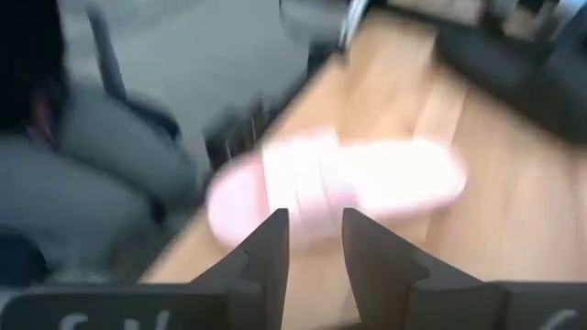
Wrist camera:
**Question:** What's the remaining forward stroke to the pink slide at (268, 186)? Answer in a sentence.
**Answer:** The axial distance from the jaws to the pink slide at (268, 186) is 15.9 cm.

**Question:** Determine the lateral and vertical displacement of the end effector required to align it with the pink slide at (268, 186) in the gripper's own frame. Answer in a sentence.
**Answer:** The in-plane displacement from the gripper axis to the pink slide at (268, 186) amounts to 3.2 cm to the left and 6.0 cm down.

